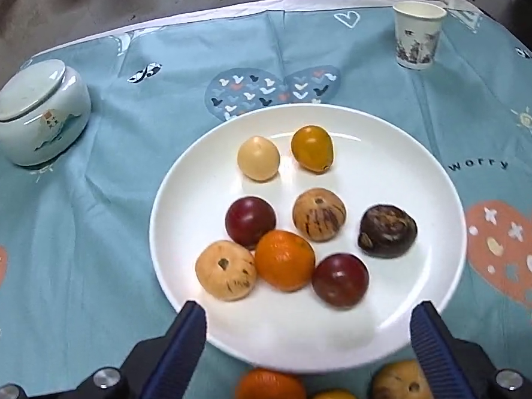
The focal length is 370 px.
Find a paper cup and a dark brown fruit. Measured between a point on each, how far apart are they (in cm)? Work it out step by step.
Paper cup: pixel (418, 35), depth: about 41.9 cm
Dark brown fruit: pixel (386, 230), depth: about 27.7 cm
Difference across the image: about 25.2 cm
Depth difference = 41.9 - 27.7 = 14.2 cm
Straight-line distance = sqrt(difference across the image^2 + depth difference^2) = sqrt(25.2^2 + 14.2^2) = 28.9 cm
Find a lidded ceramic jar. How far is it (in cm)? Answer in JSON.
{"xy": [41, 112], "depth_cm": 31.0}
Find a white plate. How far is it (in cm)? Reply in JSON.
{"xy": [403, 166], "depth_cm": 33.4}
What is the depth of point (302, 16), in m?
0.53
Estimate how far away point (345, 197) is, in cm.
32.7
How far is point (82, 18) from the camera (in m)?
0.83
